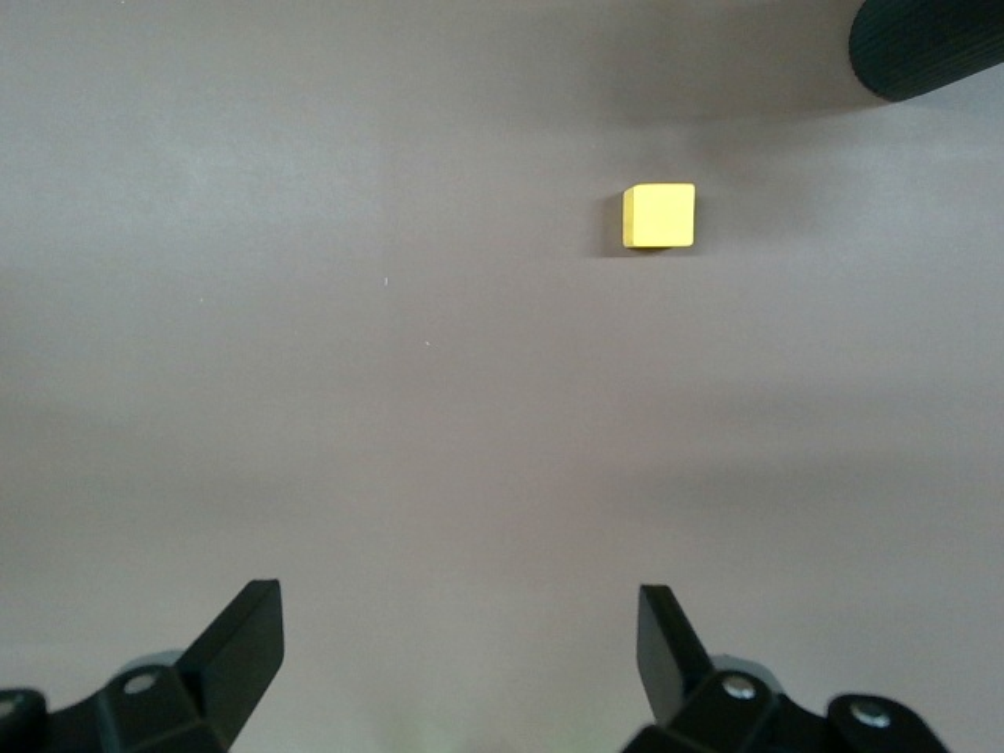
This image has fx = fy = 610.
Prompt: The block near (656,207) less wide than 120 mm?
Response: Yes.

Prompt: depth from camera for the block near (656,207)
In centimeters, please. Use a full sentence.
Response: From the viewpoint of this photo, the block near (656,207) is 49.1 cm away.

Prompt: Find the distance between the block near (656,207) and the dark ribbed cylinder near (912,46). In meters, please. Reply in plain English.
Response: Straight-line distance, the block near (656,207) to the dark ribbed cylinder near (912,46): 0.212 m.

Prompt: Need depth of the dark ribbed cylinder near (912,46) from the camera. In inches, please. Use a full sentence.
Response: Along the camera's viewing axis, the dark ribbed cylinder near (912,46) is 17.5 in out.

